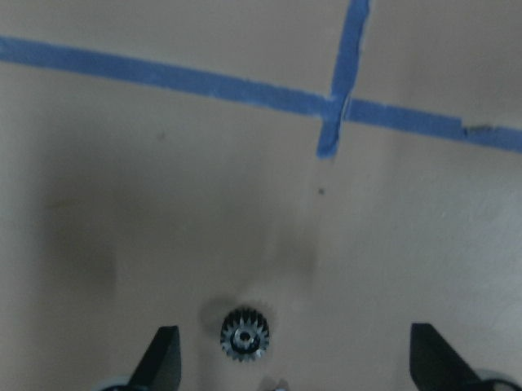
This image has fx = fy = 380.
Tell me the sideways distance I'd have to cover to line up with the gear. (in mm) left by 20 mm
I need the approach-axis distance from the fingertips to the gear. (in mm) 10 mm
